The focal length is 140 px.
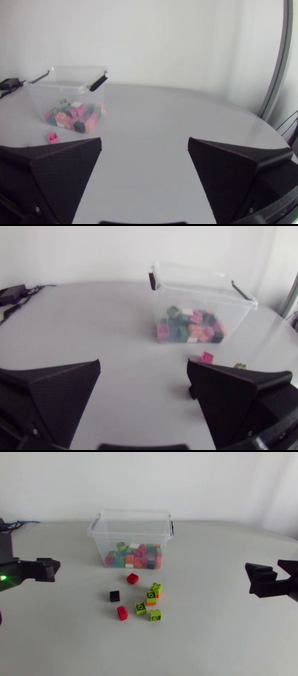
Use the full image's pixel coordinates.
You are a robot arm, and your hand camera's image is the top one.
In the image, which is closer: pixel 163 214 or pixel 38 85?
pixel 163 214

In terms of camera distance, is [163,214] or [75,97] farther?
[75,97]

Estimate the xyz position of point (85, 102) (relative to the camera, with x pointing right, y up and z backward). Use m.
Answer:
(-0.175, 0.023, -0.361)

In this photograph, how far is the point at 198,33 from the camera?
0.59 m

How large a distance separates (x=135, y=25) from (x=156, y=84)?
33.9 cm

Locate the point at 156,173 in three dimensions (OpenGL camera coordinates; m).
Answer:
(0.020, -0.157, -0.334)

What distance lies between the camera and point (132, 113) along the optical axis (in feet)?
1.79

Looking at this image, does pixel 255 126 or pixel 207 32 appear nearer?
pixel 255 126

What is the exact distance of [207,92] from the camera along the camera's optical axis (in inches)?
30.18

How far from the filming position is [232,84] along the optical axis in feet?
2.38

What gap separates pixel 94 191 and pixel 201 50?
2.401 feet

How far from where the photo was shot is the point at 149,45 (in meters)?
0.65

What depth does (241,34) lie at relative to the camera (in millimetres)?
552

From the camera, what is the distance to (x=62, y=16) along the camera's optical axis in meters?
0.55

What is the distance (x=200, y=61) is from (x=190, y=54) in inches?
2.60

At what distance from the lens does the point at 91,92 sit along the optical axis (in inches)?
15.24

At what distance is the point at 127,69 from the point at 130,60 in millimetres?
52

